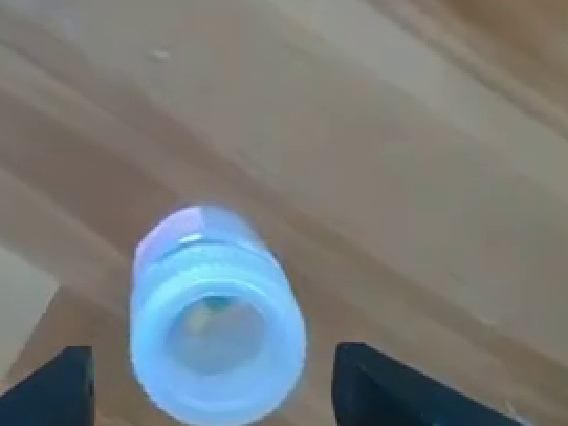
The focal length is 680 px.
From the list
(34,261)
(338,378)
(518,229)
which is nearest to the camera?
(338,378)

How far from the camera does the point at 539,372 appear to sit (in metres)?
0.203

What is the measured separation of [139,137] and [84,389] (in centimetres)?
9.7

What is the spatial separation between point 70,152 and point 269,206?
54 mm

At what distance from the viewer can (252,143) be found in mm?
178

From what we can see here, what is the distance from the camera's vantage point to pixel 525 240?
0.195 m

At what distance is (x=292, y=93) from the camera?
0.178 metres

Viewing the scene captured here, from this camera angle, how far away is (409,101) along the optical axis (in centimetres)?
18.3

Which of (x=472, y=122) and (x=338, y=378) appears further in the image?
(x=472, y=122)

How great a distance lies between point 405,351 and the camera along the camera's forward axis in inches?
7.69

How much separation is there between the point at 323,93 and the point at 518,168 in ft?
0.182

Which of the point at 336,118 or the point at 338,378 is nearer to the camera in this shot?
the point at 338,378

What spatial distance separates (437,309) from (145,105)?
0.315 feet

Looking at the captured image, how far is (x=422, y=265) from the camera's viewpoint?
7.55 inches

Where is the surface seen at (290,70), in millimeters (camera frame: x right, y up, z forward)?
(1, 36, 177)

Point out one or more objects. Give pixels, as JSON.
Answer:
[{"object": "white cap", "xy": [210, 315]}]

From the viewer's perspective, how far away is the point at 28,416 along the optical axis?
0.073 meters

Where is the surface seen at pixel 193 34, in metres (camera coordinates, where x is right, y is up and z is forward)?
(-0.023, 0.044, 0.171)
